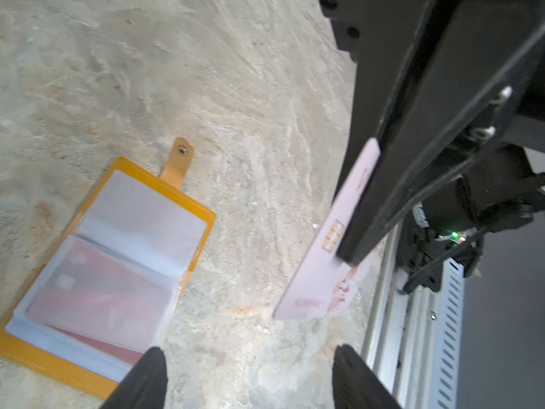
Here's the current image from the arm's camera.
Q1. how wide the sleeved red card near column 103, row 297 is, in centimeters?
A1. about 10.2 cm

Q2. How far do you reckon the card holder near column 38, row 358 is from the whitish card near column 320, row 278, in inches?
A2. about 8.5 in

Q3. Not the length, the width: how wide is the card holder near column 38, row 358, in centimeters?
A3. about 10.2 cm

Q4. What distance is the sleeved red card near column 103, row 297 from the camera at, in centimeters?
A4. about 23.6 cm

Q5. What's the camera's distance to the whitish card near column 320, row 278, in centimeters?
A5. about 9.9 cm

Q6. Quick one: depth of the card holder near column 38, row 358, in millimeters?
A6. about 211 mm

